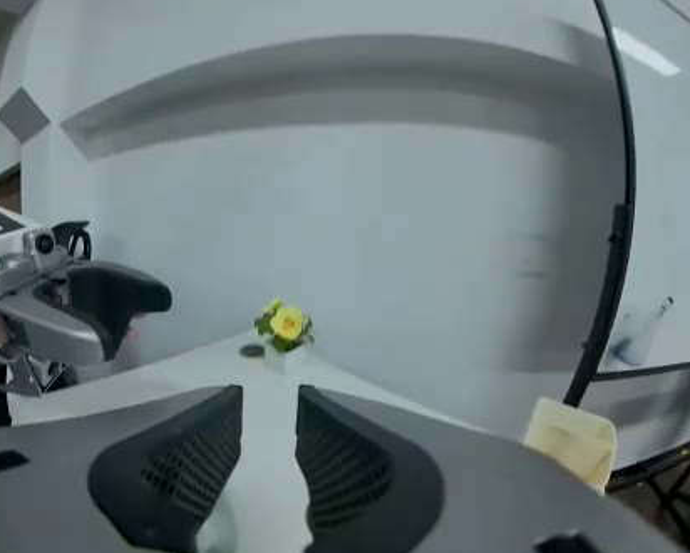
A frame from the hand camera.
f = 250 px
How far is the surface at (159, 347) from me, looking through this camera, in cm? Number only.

85.7

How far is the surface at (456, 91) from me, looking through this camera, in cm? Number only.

59.6

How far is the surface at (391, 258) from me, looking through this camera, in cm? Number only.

71.4

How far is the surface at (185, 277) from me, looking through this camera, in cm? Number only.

77.2

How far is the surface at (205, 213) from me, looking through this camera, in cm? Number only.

71.5

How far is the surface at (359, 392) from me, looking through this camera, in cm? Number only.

47.0

